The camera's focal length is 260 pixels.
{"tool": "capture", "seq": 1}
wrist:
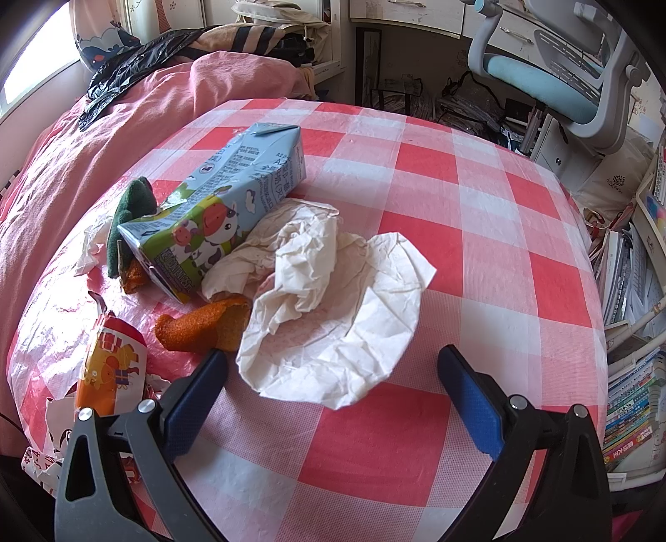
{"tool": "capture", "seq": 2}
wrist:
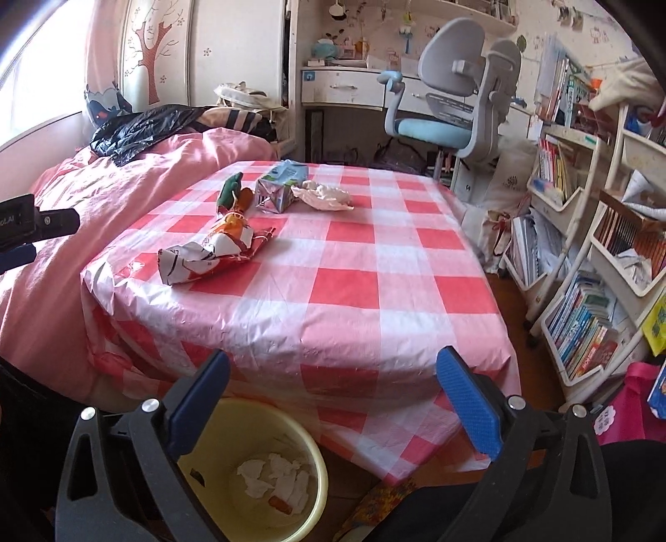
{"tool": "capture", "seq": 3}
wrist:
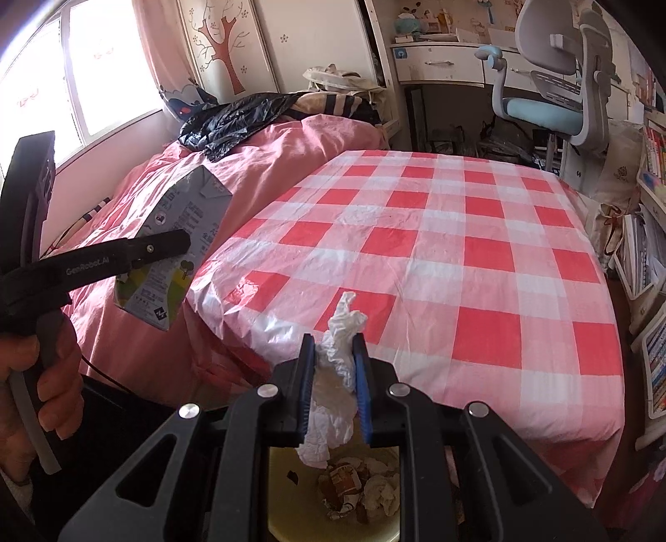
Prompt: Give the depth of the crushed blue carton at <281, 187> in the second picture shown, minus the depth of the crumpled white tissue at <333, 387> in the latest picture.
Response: 8.5 inches

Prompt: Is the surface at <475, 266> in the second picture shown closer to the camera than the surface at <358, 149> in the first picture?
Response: no

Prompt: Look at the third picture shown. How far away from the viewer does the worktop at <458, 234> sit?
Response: 10.5 inches

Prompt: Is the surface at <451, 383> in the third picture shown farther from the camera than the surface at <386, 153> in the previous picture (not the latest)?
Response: no

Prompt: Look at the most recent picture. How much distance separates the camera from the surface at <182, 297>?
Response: 6.7 inches

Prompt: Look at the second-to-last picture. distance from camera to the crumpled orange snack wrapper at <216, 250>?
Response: 8.3 inches

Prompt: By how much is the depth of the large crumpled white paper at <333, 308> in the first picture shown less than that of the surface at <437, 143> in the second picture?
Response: 23.0 inches

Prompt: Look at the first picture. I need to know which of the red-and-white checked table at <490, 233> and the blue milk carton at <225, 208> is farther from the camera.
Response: the red-and-white checked table

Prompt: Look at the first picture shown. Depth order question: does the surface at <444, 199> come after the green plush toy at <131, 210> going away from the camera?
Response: yes

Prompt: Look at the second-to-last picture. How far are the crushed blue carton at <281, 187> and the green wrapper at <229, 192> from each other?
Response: 3.1 inches

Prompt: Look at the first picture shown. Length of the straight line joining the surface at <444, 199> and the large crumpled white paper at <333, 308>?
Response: 5.2 inches

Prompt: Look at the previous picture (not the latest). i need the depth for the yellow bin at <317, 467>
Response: 9.3 inches

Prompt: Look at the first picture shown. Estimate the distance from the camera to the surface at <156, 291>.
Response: 5.2 inches

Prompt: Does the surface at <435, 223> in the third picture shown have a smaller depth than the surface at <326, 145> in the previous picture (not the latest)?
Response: yes

